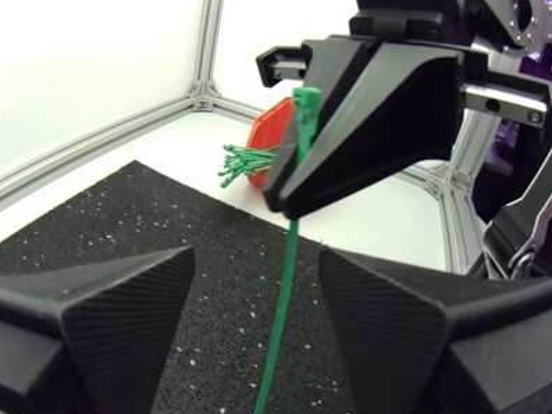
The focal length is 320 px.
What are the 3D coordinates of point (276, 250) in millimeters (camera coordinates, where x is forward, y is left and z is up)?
(438, 0, -61)

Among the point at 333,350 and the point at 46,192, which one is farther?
the point at 46,192

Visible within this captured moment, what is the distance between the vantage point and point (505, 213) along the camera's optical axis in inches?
13.02

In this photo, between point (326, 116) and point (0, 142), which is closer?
point (326, 116)

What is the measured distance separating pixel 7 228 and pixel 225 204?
354 millimetres

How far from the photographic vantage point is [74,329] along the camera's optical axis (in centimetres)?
3.9

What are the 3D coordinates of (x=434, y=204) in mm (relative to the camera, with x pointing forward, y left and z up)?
(673, -371, -4)

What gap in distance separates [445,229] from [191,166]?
1.715ft

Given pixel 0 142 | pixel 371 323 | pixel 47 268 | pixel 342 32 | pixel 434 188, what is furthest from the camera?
pixel 434 188

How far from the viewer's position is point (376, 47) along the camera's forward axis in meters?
0.12

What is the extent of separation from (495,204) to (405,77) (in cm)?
139.0

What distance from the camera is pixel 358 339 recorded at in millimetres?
78

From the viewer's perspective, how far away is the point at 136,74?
1.988 feet

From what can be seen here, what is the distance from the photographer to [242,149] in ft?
1.64

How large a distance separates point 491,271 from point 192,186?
49.2 cm

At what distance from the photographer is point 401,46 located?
0.335 feet

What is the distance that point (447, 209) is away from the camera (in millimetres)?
612

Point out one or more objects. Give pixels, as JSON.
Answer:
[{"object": "green cable tie", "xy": [285, 292]}]
